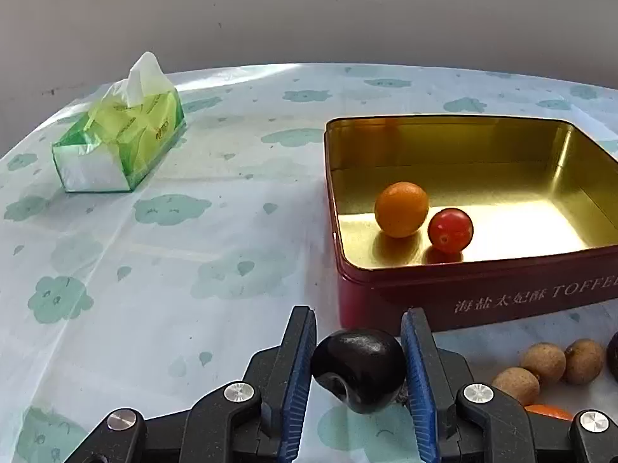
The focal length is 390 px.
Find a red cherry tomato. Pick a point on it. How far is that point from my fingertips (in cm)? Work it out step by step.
Where the fingertips would meet: at (356, 319), depth: about 13.1 cm
Red cherry tomato: at (451, 229), depth: about 24.6 cm
Forward = object depth - fingertip depth = 24.6 - 13.1 = 11.5 cm
Right of the fingertips: about 6.1 cm
Down from the fingertips: about -2.7 cm
Total distance = sqrt(forward^2 + right^2 + down^2) = sqrt(11.5^2 + 6.1^2 + (-2.7)^2) = 13.3 cm
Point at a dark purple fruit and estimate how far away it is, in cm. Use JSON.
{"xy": [360, 364], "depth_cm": 10.0}
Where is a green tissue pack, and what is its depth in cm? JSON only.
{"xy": [123, 134], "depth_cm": 30.2}
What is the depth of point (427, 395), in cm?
8.0
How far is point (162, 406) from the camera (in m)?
0.163
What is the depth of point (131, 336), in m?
0.196
